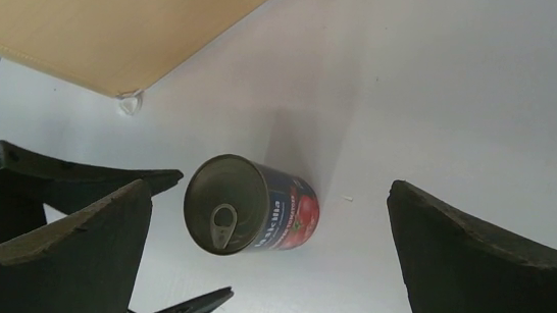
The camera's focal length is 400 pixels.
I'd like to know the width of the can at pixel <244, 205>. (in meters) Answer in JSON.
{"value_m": 0.065}

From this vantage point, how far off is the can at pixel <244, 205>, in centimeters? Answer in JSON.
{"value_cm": 28.8}

